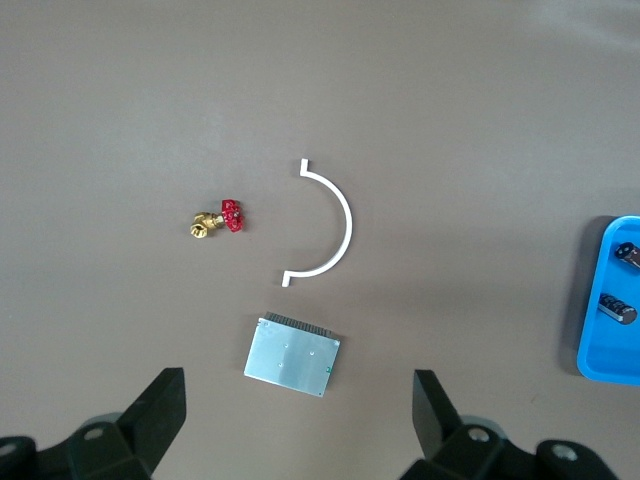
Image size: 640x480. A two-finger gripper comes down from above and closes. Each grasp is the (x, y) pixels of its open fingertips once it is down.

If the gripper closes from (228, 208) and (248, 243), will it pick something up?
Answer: No

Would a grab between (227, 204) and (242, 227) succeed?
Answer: No

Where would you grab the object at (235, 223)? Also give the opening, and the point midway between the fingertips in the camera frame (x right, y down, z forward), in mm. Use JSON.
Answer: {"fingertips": [[219, 218], [250, 209]], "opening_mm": 50, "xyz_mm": [-136, -46, 596]}

